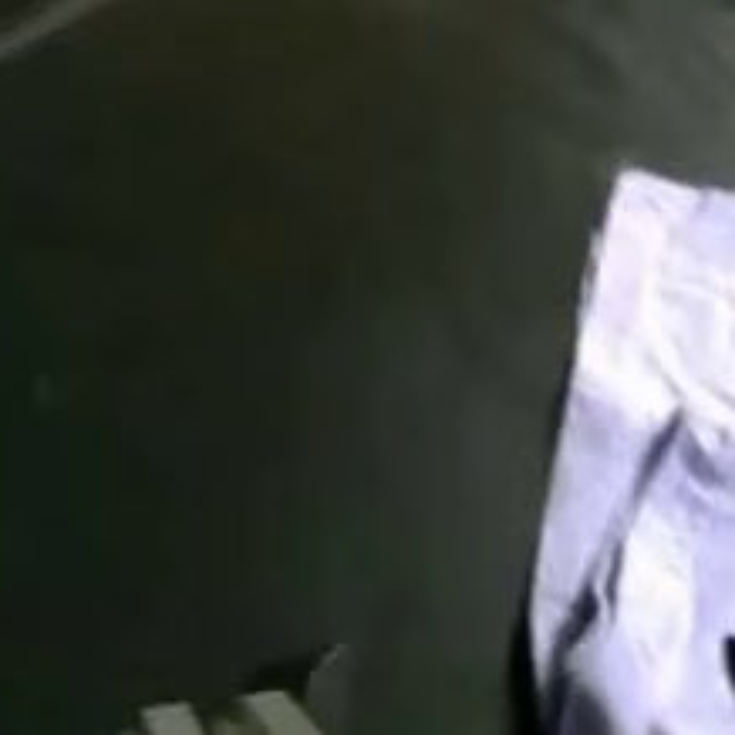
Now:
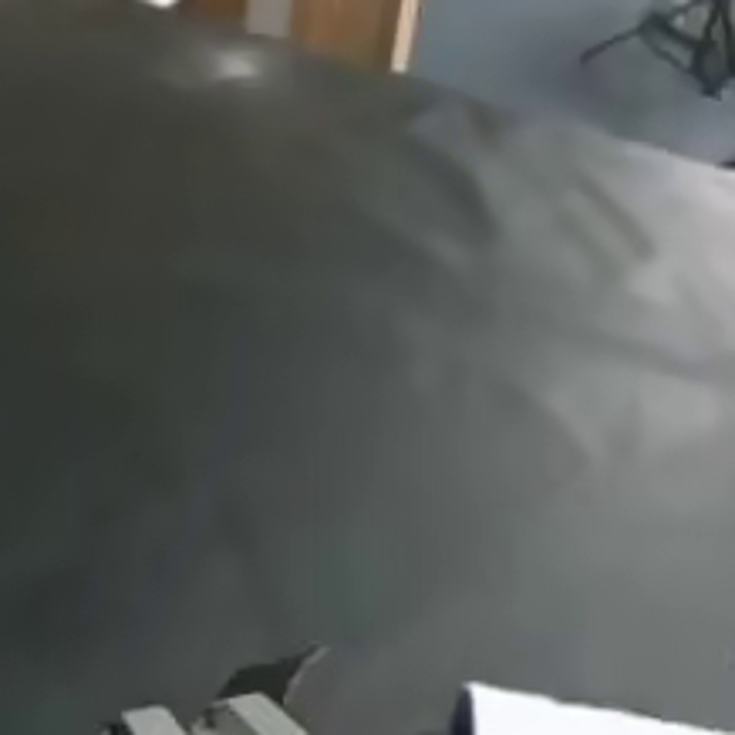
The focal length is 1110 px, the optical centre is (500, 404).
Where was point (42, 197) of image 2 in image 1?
[264, 75]
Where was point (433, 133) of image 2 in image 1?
[570, 15]
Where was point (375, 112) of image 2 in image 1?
[520, 3]
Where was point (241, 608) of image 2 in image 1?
[433, 320]
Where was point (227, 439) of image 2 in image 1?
[416, 224]
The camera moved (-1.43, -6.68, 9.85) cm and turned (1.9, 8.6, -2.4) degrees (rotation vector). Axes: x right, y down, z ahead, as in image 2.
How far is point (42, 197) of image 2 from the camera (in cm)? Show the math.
Same point in image 1: (264, 75)
Lens distortion: small
Corrected for the turn = (264, 75) rotated by (-1.9, -8.6, 2.4) degrees = (100, 88)
Parallax in y = 88 - 197 = -109 px
Pixels from centre = 88 - 404 = -316 px
Depth = (focal length * move down - pixels from centre * move ahead) / parallax = (1110 * (-6.68) - (-316) * 9.85) / (-109) = (-7414.8 - (-3112.6)) / (-109) = -4302.2 / (-109) = 39.5 cm
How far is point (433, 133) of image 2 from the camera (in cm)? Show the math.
Same point in image 1: (570, 15)
Lens distortion: small
Corrected for the turn = (570, 15) rotated by (-1.9, -8.6, 2.4) degrees = (419, 55)
Parallax in y = 55 - 133 = -78 px
Pixels from centre = 55 - 404 = -349 px
Depth = (focal length * move down - pixels from centre * move ahead) / parallax = (1110 * (-6.68) - (-349) * 9.85) / (-78) = (-7414.8 - (-3437.65)) / (-78) = -3977.15 / (-78) = 51.0 cm
